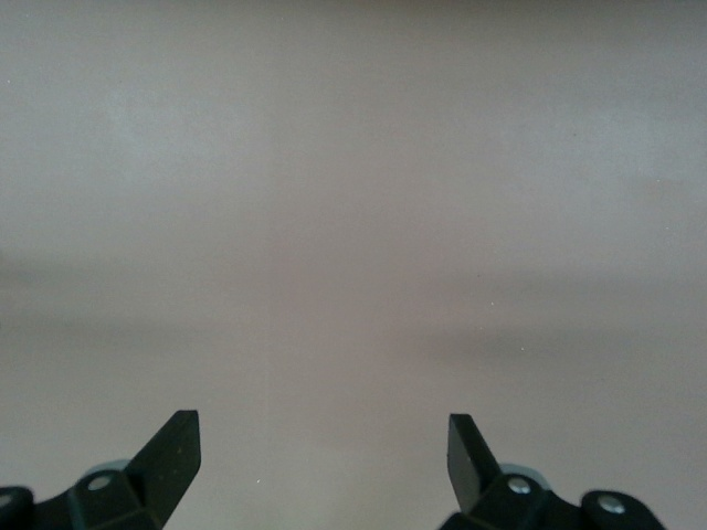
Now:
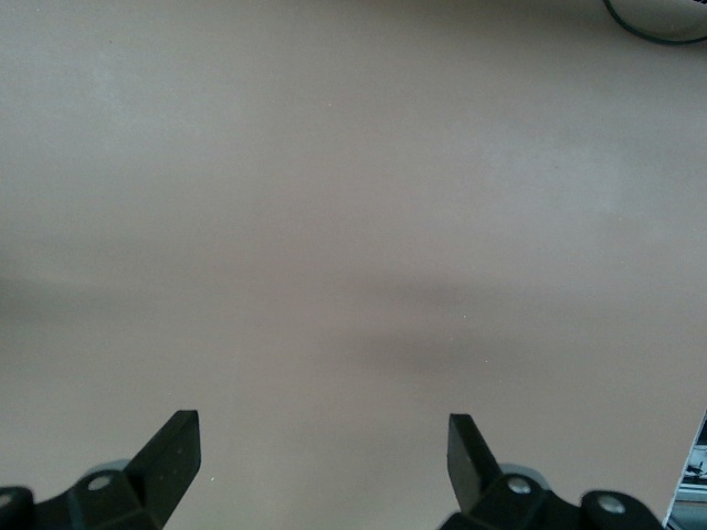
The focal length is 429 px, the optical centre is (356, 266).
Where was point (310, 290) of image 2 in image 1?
[330, 291]
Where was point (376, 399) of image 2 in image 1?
[409, 395]
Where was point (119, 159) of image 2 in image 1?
[140, 187]
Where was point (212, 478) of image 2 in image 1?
[258, 480]
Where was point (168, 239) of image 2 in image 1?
[191, 255]
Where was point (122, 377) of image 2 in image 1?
[165, 387]
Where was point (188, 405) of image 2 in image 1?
[227, 411]
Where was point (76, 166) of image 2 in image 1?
[105, 198]
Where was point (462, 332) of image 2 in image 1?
[492, 321]
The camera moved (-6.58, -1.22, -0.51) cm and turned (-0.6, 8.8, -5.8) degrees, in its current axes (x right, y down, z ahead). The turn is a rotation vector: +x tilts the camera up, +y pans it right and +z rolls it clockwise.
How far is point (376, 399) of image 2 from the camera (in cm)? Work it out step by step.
Same point in image 1: (409, 395)
Lens distortion: small
Corrected for the turn = (409, 395) rotated by (0.6, -8.8, 5.8) degrees = (330, 391)
Shift in x = 330 - 376 = -46 px
Pixels from centre = 330 - 356 = -26 px
Depth = (focal length * move right - pixels from centre * move ahead) / shift = (429 * (-6.58) - (-26) * (-0.51)) / (-46) = (-2822.82 - 13.26) / (-46) = -2836.08 / (-46) = 61.7 cm
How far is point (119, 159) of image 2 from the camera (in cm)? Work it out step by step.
Same point in image 1: (140, 187)
Lens distortion: small
Corrected for the turn = (140, 187) rotated by (0.6, -8.8, 5.8) degrees = (60, 147)
Shift in x = 60 - 119 = -59 px
Pixels from centre = 60 - 356 = -296 px
Depth = (focal length * move right - pixels from centre * move ahead) / shift = (429 * (-6.58) - (-296) * (-0.51)) / (-59) = (-2822.82 - 150.96) / (-59) = -2973.78 / (-59) = 50.4 cm
